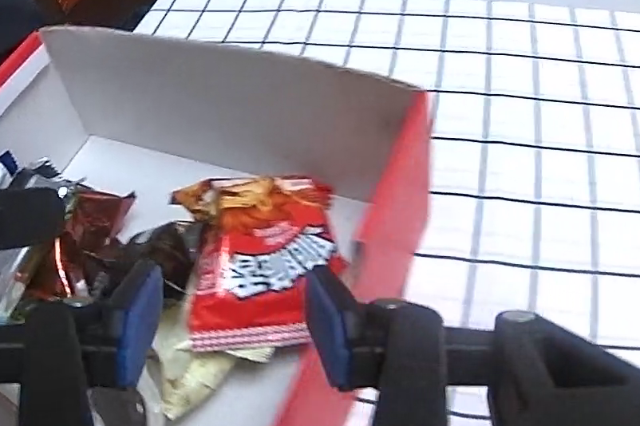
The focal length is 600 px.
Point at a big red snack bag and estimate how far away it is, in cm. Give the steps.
Location: (268, 234)
Edge pixels: (196, 268), (336, 252)
Apparent size = √((336 - 196)² + (268 - 252)²) = 141 px
Real size ≈ 7.5 cm
Distance = focal length × real size / apparent size = 600 × 7.5 / 141 = 31.9 cm
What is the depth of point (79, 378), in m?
0.072
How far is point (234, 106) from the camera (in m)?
0.365
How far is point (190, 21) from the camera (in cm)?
55.8
